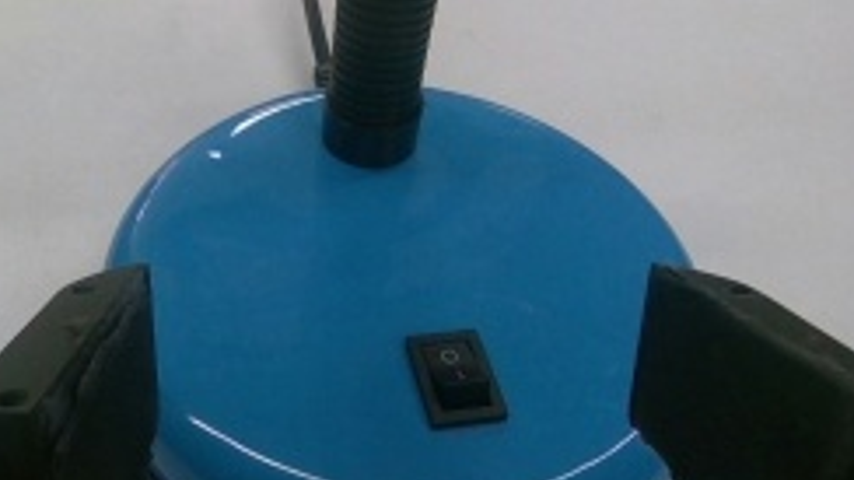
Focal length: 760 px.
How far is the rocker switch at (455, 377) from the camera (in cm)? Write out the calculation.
Actual span ~ 1.4 cm
Edge pixels: (422, 388), (489, 368)
Apparent span = sqrt((489 - 422)**2 + (388 - 368)**2) = 70 px
Distance = focal length * actual span / apparent span = 760 * 1.4 / 70 = 15.2 cm
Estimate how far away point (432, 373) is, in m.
0.147
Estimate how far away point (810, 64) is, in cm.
27.2
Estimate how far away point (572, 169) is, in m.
0.190
